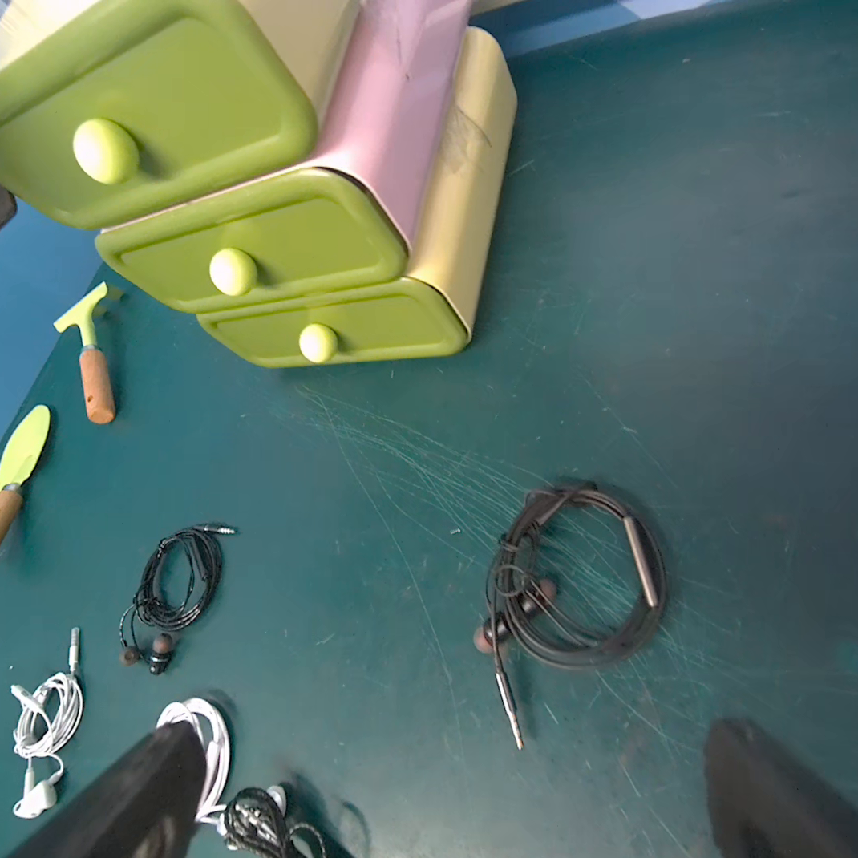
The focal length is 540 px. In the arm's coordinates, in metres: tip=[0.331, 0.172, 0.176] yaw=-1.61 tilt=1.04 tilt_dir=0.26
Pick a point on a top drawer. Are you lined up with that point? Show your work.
Top drawer: pixel (135, 116)
Where the gripper would land if it went straight down: (619, 774)
Gap right in the picture ≈ -0.131 m
Gap up in the picture ≈ 0.227 m
Picture right, in the arm's axes = (cos(yaw), sin(yaw)) = (cos(-1.61), sin(-1.61)) = (-0.039, -0.999)
Picture up, in the arm's axes = (-sin(yaw), cos(yaw)) = (0.999, -0.039)
Move = gap right × picture right + gap up × picture up = -0.131 × (-0.039, -0.999) + 0.227 × (0.999, -0.039) = (0.232, 0.122) m
Target = tip + move = (0.331, 0.172) + (0.232, 0.122) = (0.563, 0.294) m
Distance to move = √(0.232² + 0.122²) = 0.262 m
Lined up (within 0.02 m)? 0.262 ≥ 0.02, so no
